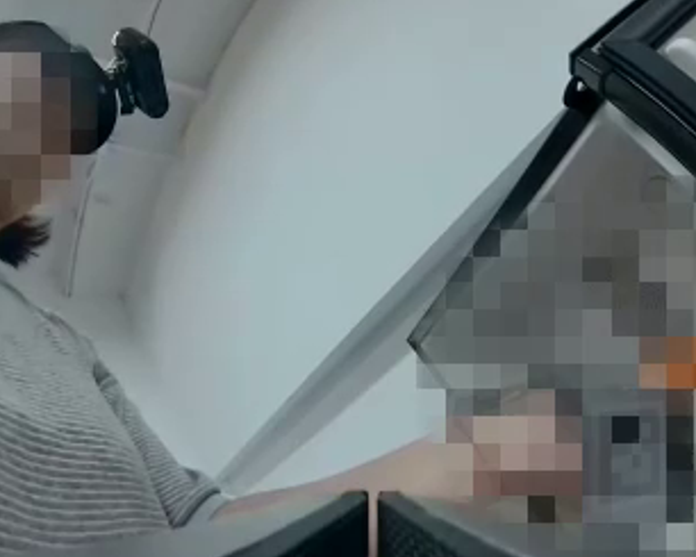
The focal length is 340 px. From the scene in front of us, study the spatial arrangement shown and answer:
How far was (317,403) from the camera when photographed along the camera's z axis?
1319mm

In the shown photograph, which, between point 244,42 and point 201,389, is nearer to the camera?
point 244,42

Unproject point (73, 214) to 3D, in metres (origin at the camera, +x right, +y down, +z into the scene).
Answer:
(-1.628, -0.424, 1.785)

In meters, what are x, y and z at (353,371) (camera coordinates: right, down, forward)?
(0.019, 0.336, 1.213)

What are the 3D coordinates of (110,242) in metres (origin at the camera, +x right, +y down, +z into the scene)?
(-1.495, -0.265, 1.971)

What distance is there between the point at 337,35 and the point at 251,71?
1.551ft

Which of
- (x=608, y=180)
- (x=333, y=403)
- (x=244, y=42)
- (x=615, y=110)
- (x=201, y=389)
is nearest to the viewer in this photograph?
(x=615, y=110)

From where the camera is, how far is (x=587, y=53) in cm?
16.9

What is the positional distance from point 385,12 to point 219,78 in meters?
0.929

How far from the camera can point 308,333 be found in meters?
1.181

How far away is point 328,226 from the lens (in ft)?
3.690

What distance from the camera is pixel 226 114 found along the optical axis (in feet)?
4.928

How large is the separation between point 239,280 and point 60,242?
5.110 feet

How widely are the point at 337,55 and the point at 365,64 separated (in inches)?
5.44

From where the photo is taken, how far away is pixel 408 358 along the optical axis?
42.67 inches

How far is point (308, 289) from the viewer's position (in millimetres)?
1179

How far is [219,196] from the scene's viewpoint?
1.509 m

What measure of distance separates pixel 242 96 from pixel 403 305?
114.7 cm

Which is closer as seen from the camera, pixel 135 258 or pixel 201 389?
pixel 201 389

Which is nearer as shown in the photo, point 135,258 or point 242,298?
point 242,298

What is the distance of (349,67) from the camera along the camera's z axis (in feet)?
3.556

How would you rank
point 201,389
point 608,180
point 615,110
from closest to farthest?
point 615,110 < point 608,180 < point 201,389

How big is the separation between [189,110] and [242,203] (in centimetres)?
74.8
